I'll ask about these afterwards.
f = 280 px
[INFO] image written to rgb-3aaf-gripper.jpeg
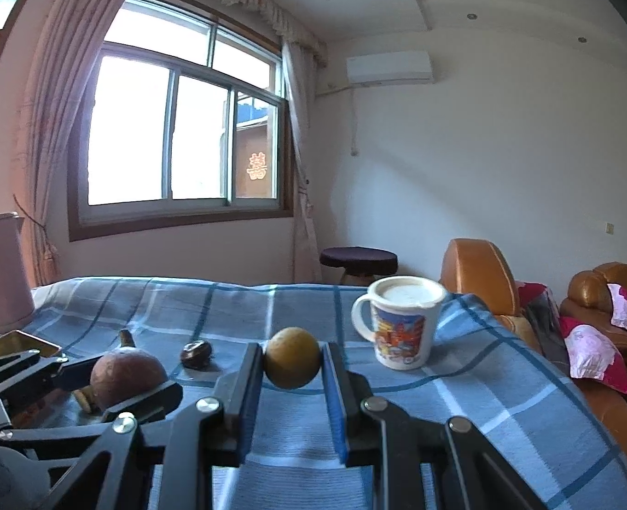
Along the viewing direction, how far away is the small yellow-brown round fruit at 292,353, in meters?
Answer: 0.1m
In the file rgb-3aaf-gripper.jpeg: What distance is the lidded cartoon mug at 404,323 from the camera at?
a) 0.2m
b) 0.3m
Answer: b) 0.3m
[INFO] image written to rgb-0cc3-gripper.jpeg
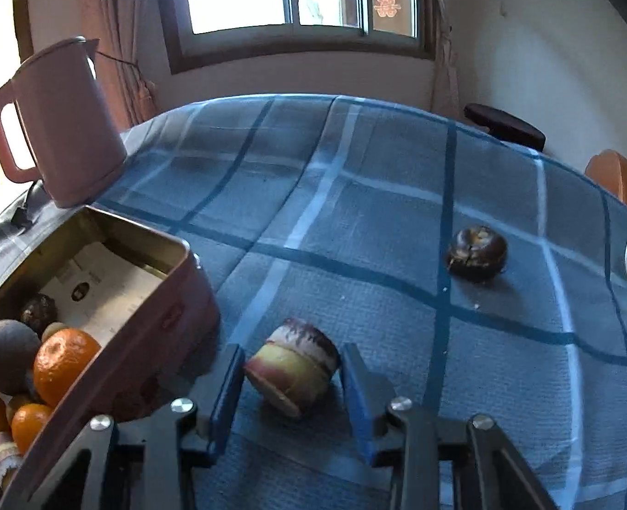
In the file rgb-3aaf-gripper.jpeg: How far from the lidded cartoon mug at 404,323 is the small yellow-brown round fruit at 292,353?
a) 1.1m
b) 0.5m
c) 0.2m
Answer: c) 0.2m
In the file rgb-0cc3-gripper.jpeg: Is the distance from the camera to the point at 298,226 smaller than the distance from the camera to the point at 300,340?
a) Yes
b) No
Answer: b) No
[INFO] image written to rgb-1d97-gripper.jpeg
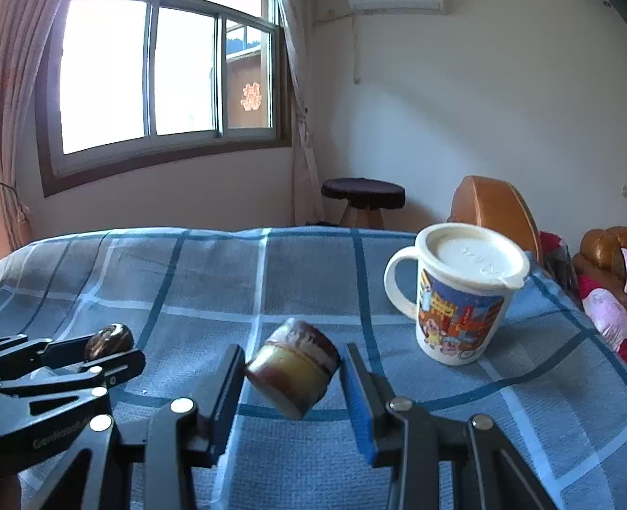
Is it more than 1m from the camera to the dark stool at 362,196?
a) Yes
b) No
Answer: a) Yes
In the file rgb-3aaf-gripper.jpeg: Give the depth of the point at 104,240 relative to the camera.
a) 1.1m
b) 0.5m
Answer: a) 1.1m
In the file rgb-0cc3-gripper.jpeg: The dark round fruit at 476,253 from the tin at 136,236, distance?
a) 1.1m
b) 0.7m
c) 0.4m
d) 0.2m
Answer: d) 0.2m
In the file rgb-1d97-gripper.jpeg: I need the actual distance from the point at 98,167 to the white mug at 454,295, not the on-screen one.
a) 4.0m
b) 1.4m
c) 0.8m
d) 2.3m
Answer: b) 1.4m
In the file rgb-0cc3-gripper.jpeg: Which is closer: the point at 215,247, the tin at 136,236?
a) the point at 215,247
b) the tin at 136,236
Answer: b) the tin at 136,236
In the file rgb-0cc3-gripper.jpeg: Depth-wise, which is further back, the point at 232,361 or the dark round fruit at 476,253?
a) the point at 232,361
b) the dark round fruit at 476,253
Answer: b) the dark round fruit at 476,253
